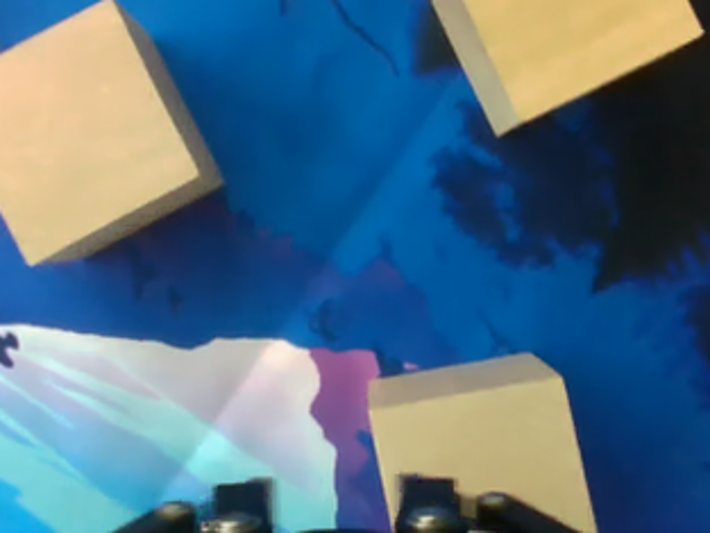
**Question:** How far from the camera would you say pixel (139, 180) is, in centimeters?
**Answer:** ~30.0 centimeters

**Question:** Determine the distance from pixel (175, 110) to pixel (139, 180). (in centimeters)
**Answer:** ~3.3 centimeters

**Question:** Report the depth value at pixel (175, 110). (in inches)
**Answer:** ~12.6 inches

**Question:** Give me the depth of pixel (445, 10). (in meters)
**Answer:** ~0.335 meters

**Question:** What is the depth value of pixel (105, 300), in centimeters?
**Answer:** ~36.1 centimeters

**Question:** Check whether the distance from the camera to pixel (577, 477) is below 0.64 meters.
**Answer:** yes

